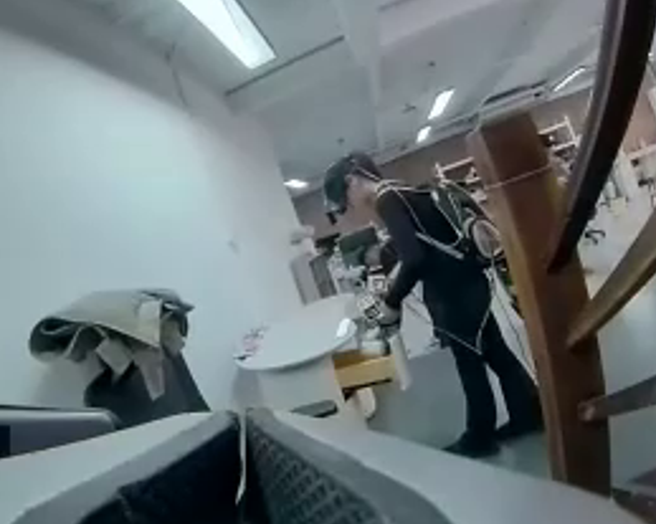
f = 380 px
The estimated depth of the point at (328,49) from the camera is 2926 millimeters.
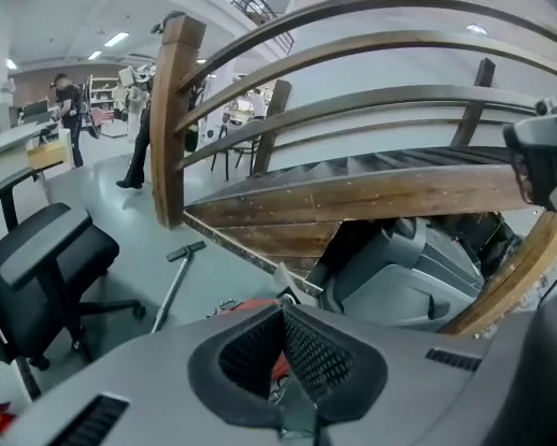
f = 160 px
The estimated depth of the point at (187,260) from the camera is 933 millimeters.
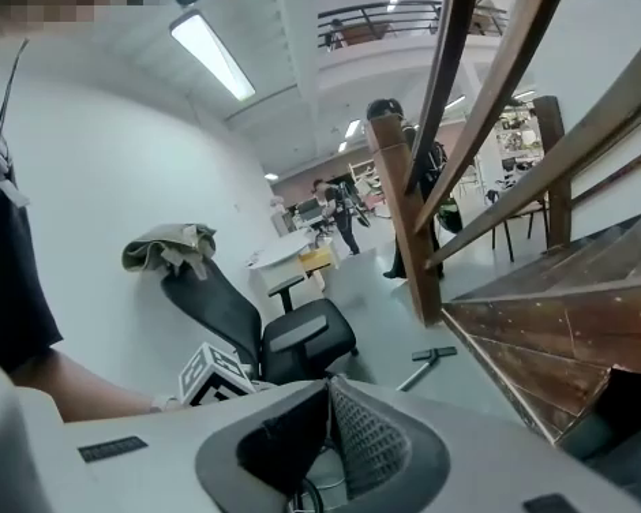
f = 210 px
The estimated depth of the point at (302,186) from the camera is 4961 millimeters.
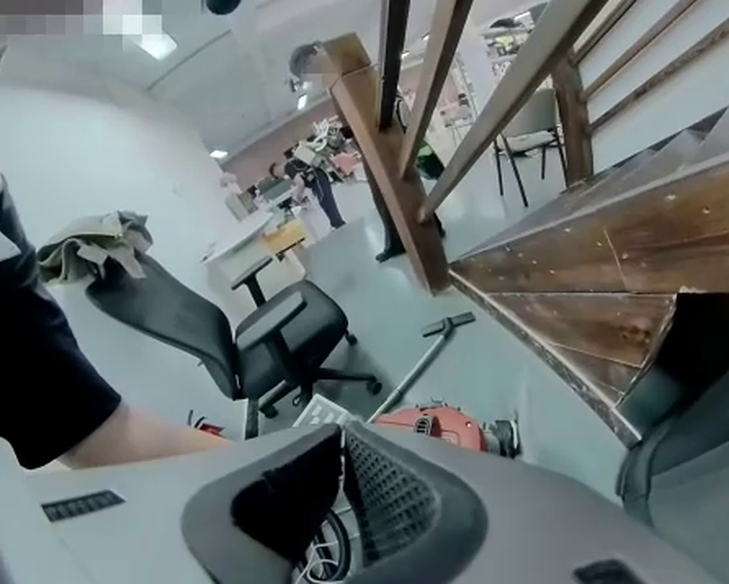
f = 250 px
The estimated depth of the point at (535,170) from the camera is 2104 millimeters.
